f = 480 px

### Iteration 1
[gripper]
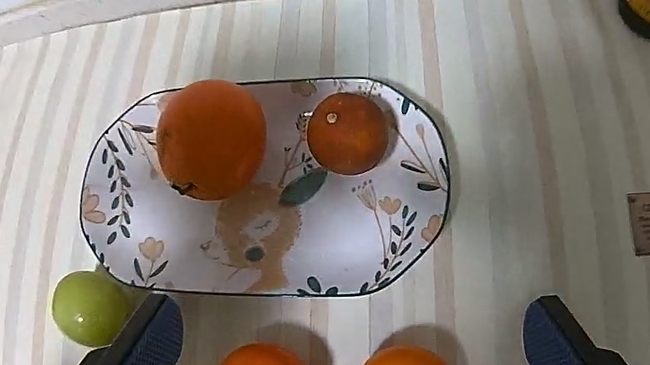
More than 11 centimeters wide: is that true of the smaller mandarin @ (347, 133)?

No


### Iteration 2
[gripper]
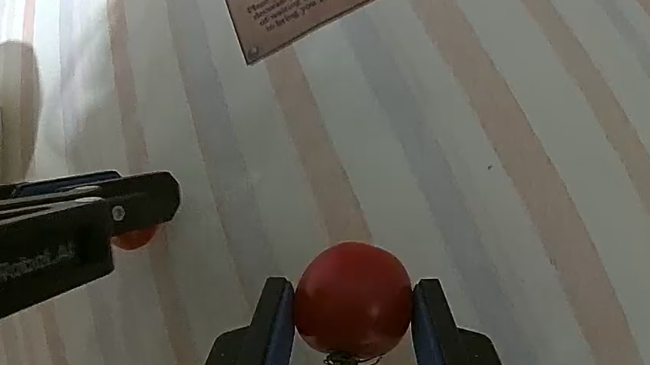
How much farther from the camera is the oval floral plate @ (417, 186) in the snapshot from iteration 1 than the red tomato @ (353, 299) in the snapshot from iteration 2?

22.1 centimeters

